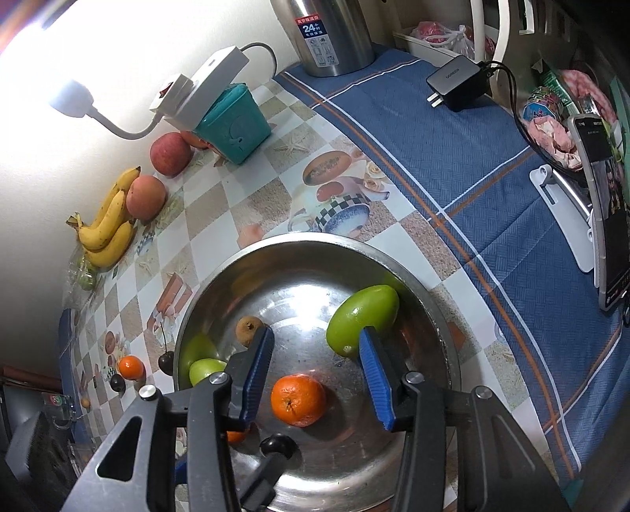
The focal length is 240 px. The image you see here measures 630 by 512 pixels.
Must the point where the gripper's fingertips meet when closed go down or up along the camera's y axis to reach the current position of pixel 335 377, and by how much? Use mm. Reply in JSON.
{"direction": "down", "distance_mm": 46}

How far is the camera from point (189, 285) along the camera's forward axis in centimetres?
25.1

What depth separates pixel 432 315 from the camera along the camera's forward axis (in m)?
0.132

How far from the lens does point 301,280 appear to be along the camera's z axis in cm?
20.1

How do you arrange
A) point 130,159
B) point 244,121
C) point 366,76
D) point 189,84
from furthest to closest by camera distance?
1. point 130,159
2. point 366,76
3. point 244,121
4. point 189,84

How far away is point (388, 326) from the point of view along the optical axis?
0.145m

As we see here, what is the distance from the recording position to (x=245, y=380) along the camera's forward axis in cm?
7.7

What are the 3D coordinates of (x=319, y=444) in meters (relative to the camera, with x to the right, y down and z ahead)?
(0.005, 0.141, 0.159)

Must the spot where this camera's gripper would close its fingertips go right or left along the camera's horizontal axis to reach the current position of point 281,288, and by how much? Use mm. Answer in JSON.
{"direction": "left", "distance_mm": 29}

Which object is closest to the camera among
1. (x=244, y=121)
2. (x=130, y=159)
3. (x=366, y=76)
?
(x=244, y=121)

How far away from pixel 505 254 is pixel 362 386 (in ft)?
0.511

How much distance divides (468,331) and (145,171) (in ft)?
1.821

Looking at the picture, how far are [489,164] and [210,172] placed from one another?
34.8 cm

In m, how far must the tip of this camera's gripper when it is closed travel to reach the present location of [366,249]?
0.068

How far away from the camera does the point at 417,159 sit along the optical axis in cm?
20.0

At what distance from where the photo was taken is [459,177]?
181 millimetres

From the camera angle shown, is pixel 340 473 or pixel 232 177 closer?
pixel 340 473

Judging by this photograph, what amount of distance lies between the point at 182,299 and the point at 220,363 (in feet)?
0.347

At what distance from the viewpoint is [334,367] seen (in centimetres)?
17.6

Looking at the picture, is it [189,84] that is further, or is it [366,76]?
[366,76]

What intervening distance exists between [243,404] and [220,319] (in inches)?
6.24

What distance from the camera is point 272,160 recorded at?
26.4cm

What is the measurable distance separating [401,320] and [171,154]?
0.392 m

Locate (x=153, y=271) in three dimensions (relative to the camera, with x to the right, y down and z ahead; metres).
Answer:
(-0.226, 0.002, 0.287)

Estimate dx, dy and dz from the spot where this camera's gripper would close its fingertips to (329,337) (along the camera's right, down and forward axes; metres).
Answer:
(0.010, 0.009, 0.030)

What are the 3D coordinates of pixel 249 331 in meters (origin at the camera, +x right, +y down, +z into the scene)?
(-0.052, 0.049, 0.185)

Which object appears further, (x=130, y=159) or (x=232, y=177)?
(x=130, y=159)
